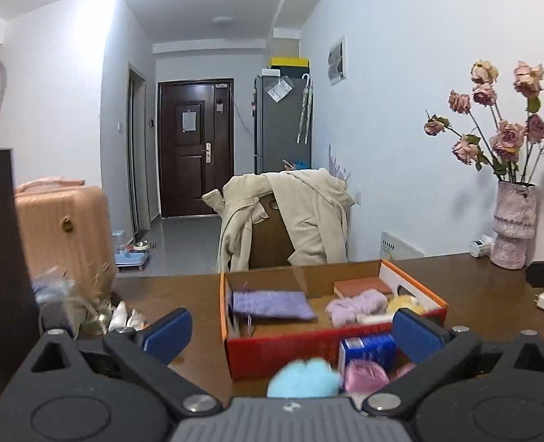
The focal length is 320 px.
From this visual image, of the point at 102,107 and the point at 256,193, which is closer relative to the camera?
the point at 256,193

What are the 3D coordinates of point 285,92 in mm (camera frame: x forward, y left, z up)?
(2975, -117, 1281)

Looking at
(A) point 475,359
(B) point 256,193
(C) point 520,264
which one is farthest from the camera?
(B) point 256,193

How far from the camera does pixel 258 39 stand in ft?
13.441

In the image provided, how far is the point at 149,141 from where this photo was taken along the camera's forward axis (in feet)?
13.631

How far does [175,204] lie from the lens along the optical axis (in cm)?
475.7

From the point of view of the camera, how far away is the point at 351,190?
2171mm

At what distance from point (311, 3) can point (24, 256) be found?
3243mm

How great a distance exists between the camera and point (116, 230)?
286.7 centimetres

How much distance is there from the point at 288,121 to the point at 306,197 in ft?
6.578

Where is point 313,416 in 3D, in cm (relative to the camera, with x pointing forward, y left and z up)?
(5.4, -0.8, -3.9)

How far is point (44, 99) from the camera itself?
86.59 inches

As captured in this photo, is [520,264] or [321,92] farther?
[321,92]

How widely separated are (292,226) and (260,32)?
3681 mm

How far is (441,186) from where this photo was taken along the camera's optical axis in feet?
3.802

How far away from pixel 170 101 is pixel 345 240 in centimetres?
413.4

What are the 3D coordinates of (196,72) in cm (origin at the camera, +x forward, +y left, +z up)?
(436.4, 117.9, 226.7)

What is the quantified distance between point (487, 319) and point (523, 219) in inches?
14.26

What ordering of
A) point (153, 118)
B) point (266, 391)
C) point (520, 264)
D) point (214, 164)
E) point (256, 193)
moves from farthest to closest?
point (214, 164) > point (153, 118) > point (256, 193) > point (520, 264) > point (266, 391)

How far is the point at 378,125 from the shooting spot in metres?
1.683

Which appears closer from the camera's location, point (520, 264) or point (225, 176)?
point (520, 264)

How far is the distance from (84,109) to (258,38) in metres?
2.781

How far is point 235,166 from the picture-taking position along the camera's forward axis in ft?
15.665
